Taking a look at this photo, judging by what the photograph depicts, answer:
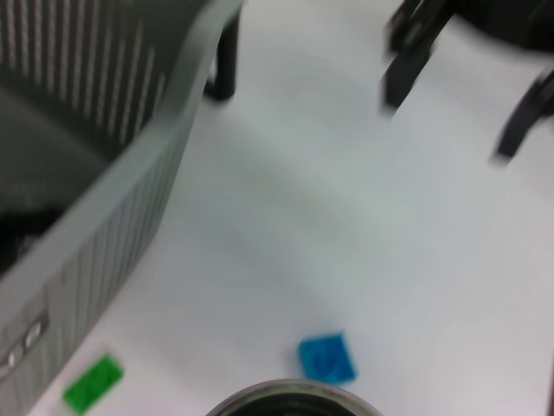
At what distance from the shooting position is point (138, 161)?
0.675 feet

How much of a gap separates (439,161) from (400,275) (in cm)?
15.3

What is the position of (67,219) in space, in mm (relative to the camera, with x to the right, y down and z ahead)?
(-70, 3, 184)

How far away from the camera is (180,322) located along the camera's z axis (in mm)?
346

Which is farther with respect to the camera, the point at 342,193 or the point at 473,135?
the point at 473,135

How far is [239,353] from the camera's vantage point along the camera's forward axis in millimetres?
348

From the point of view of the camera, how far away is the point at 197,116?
45.2 centimetres

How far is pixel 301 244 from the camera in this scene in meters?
0.413

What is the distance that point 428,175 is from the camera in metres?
0.509

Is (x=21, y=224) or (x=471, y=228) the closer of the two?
(x=21, y=224)

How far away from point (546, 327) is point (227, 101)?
0.337 m

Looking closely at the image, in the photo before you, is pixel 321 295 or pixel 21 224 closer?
pixel 21 224

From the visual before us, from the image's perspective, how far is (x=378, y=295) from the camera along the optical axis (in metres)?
0.411

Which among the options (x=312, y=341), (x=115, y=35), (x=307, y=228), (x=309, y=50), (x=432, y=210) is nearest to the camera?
(x=115, y=35)

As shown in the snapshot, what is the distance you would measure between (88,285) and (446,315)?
288 mm

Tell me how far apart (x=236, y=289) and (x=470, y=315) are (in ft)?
0.645

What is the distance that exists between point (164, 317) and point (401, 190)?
25.2 cm

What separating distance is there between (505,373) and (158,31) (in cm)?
35.0

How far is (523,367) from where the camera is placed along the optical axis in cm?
41.9

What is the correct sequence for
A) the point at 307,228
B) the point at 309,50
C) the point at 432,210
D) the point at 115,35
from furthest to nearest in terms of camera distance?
the point at 309,50, the point at 432,210, the point at 307,228, the point at 115,35

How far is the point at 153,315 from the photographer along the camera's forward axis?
0.343 meters

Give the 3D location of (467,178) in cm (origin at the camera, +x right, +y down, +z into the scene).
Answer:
(19.5, -3.2, 52.6)

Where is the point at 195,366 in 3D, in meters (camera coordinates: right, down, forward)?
(-0.048, 0.097, 0.334)
